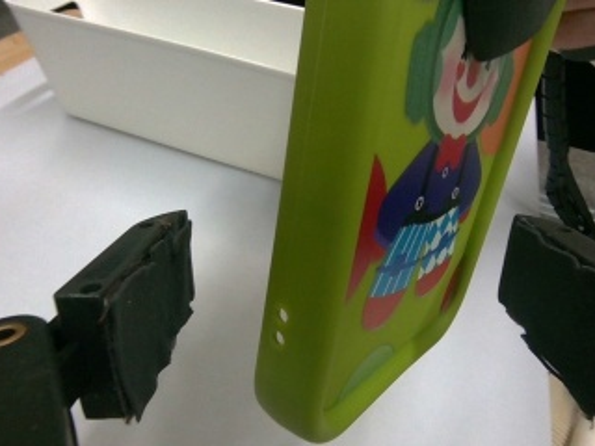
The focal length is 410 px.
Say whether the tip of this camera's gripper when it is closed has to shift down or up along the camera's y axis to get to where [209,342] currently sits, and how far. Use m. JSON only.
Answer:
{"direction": "down", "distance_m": 0.058}

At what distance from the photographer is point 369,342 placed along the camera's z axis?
0.087 meters

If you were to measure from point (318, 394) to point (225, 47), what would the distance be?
33.9cm

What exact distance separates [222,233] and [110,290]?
211 mm

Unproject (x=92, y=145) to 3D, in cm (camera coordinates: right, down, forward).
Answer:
(-16.5, -6.2, 32.9)

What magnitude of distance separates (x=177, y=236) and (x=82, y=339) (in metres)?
0.029

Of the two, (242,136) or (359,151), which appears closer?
(359,151)

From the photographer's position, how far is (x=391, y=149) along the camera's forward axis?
0.205ft

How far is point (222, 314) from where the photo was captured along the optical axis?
23.4 centimetres

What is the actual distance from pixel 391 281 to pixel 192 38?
1.130ft

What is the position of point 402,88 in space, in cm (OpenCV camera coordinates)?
(1.5, -2.0, 5.9)

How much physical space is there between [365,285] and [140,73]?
0.264 m

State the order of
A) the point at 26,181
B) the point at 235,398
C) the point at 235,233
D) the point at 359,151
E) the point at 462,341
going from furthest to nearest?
the point at 26,181
the point at 235,233
the point at 462,341
the point at 235,398
the point at 359,151

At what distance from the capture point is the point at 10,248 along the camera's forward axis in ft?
0.848

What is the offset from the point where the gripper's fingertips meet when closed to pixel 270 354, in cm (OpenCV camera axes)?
(-1.8, 1.6, -4.1)

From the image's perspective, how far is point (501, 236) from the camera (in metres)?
0.286

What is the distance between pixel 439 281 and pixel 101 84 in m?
0.292

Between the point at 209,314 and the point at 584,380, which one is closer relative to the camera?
the point at 584,380

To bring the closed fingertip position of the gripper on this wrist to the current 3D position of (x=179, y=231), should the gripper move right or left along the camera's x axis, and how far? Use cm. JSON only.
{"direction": "left", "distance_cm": 3.9}

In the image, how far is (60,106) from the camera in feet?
1.192

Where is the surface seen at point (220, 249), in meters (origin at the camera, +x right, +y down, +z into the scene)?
(-0.050, 0.018, 0.265)

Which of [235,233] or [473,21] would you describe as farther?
[235,233]

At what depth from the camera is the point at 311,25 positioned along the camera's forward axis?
0.177ft

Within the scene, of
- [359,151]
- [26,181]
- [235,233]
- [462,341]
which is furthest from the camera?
[26,181]

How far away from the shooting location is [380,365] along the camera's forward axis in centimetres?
9.8

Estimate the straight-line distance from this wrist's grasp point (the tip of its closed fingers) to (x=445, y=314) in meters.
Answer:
0.038

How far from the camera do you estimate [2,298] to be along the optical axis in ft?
0.769
